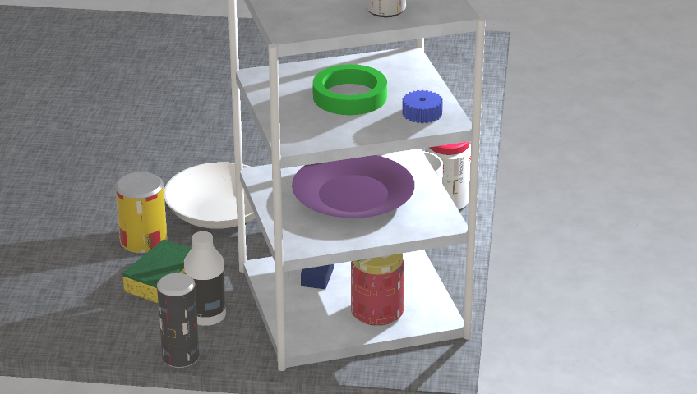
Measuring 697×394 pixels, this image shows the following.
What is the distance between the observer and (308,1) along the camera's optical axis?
2313 millimetres

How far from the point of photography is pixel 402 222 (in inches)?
97.15

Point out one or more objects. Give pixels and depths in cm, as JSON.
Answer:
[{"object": "can", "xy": [140, 211], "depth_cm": 268.3}]

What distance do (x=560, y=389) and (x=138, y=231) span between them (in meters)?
1.23

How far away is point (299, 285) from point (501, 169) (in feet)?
5.83

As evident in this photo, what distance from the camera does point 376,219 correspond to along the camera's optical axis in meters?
2.48

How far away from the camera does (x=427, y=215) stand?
2484 millimetres

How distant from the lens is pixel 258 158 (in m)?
2.97

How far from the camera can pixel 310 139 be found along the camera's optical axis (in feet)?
7.66

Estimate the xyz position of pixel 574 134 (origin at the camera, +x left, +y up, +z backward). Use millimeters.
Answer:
(-580, 162, -4480)

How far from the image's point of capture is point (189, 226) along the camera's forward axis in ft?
9.16

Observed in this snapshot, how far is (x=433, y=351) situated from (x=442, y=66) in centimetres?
87.0

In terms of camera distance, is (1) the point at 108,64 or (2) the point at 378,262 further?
(1) the point at 108,64

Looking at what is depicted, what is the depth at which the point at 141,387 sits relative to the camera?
360.8cm

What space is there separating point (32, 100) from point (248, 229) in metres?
0.59

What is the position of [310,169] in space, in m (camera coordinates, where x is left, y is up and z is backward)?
(0.056, 0.040, -2.559)

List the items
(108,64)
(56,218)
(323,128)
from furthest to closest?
(108,64)
(56,218)
(323,128)

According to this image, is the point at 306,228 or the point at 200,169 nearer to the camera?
the point at 306,228
